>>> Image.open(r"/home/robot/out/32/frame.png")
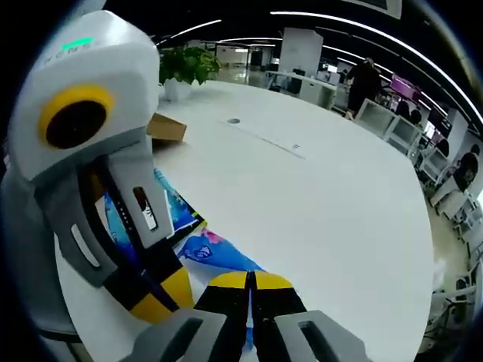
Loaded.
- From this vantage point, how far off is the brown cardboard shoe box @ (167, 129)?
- Approximately 0.315 m
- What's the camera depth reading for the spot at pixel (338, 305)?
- Approximately 0.131 m
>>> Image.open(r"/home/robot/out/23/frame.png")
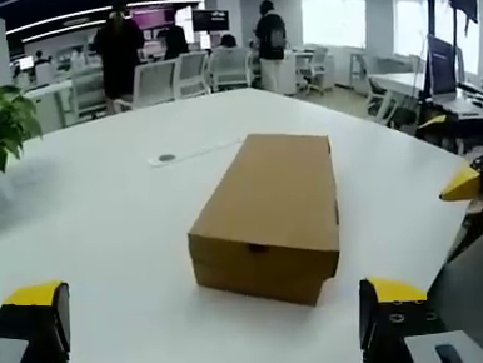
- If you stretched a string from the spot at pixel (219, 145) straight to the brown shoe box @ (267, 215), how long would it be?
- Approximately 0.435 m
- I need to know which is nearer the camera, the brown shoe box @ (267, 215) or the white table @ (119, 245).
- The brown shoe box
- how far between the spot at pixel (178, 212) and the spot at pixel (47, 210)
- Approximately 0.291 m
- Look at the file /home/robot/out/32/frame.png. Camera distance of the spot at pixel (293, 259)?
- Approximately 0.185 m
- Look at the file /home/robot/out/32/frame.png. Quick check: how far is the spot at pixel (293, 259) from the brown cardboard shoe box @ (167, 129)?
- Approximately 0.339 m
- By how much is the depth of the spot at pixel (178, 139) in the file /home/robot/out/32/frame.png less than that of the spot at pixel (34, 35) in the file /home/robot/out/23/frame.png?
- 3.792 m
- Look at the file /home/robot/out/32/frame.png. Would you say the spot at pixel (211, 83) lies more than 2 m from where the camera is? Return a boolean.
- False
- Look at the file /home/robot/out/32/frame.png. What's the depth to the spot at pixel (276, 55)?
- Approximately 4.307 m
